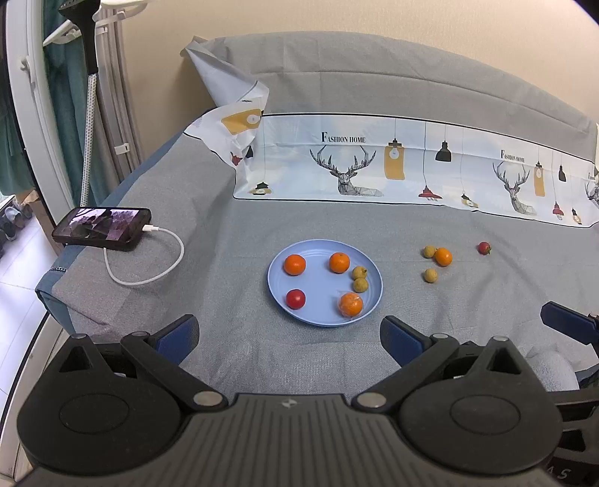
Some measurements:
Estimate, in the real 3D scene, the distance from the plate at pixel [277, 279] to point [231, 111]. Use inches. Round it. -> 18 in
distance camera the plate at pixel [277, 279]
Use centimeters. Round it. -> 48 cm
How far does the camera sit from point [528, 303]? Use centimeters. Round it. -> 42 cm
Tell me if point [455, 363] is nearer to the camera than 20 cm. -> yes
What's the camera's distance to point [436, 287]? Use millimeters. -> 480 mm
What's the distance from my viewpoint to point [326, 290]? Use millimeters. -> 476 mm
